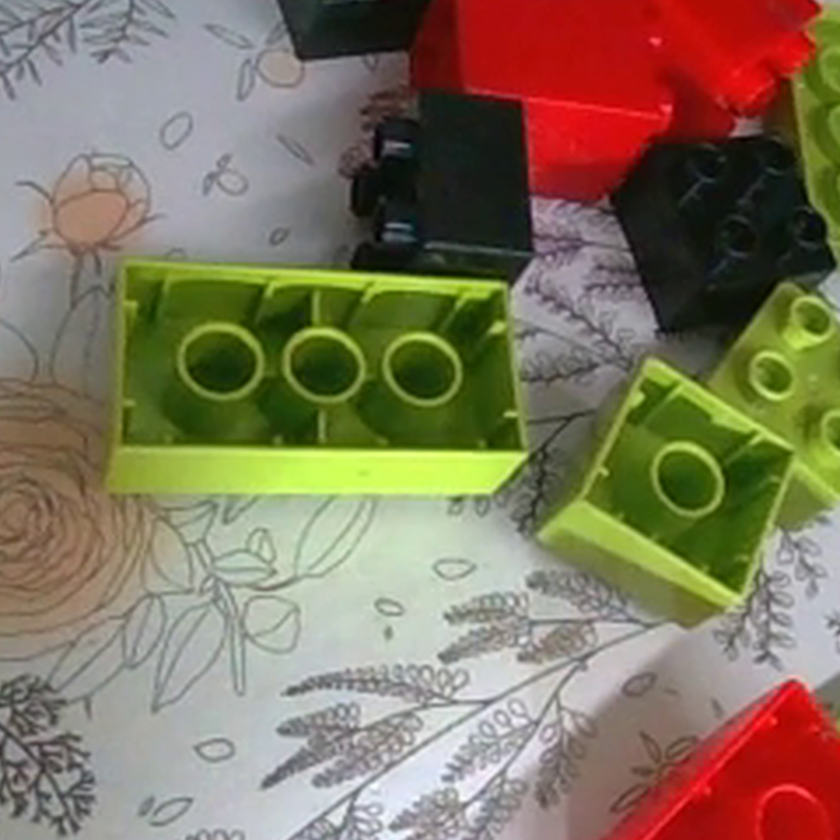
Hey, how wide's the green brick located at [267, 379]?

approx. 35 millimeters

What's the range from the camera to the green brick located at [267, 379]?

approx. 214 millimeters

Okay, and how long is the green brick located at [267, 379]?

approx. 62 millimeters

